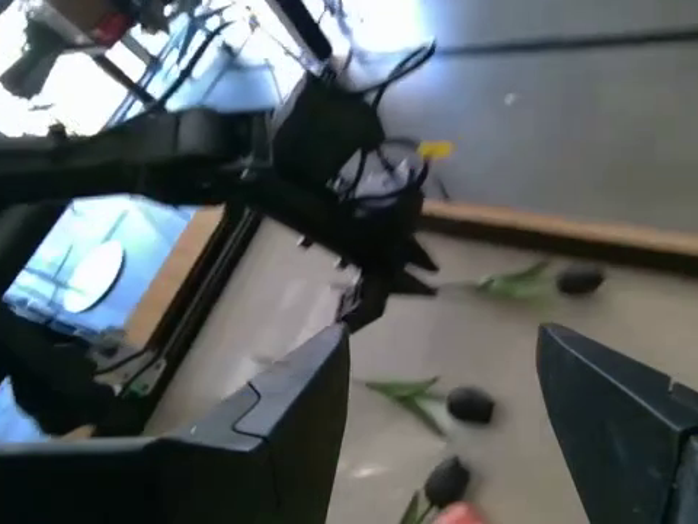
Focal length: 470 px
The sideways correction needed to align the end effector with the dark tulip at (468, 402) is 0.045 meters right.
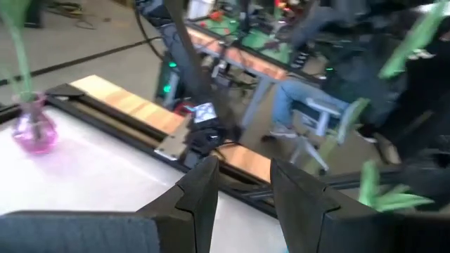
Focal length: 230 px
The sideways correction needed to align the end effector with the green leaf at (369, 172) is 0.150 meters right.
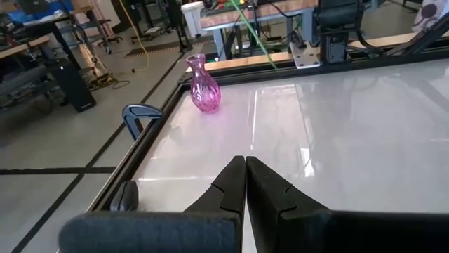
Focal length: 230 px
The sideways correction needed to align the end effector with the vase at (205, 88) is 0.052 meters left.
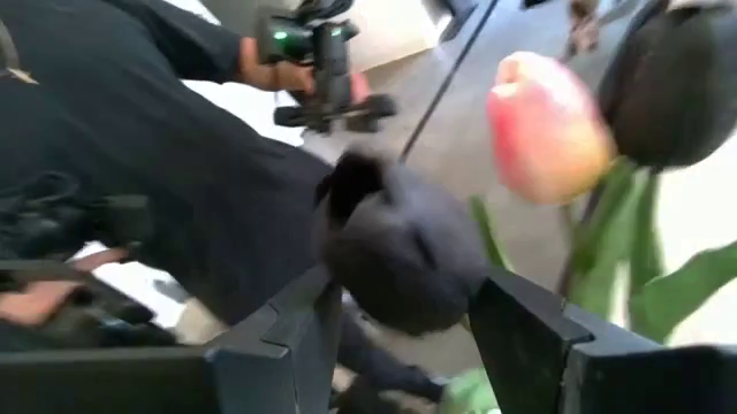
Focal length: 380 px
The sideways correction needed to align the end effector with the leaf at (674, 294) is 0.113 meters right.
